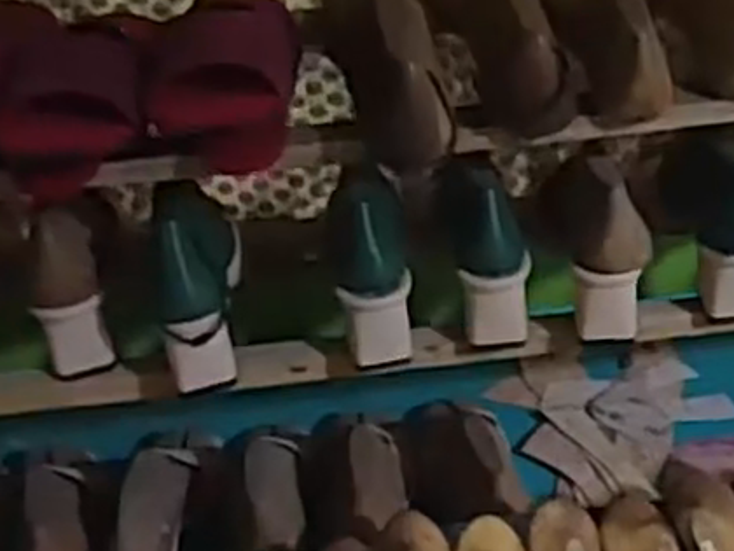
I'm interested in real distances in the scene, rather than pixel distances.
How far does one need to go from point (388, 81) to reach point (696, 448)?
57.8 centimetres

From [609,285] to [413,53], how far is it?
243 millimetres

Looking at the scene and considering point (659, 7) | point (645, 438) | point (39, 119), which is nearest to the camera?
point (39, 119)

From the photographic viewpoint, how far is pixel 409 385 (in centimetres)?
124.9

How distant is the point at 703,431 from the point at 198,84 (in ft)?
2.175

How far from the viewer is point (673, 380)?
48.53 inches

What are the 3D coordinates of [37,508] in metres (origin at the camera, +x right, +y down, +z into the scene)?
(-0.279, 0.199, 1.041)

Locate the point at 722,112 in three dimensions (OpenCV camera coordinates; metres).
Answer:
(0.245, -0.112, 0.798)

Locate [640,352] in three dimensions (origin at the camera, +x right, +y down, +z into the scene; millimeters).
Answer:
(299, 84, 1271)

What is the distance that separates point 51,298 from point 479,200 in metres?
0.329

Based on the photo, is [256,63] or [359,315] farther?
[359,315]

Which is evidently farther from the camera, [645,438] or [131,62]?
[645,438]

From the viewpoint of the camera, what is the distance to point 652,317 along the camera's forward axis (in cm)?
94.3

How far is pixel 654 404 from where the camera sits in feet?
3.957

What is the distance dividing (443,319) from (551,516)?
0.249 metres

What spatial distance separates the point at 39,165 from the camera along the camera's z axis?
2.401 ft

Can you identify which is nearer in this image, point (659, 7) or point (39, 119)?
point (39, 119)

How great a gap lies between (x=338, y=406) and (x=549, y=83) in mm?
552

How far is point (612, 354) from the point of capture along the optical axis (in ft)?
4.185

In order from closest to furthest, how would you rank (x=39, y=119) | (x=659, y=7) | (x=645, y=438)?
(x=39, y=119) → (x=659, y=7) → (x=645, y=438)

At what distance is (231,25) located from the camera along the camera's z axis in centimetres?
82.8

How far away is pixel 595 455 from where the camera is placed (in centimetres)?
115.1

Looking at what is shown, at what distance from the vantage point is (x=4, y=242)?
108.6cm
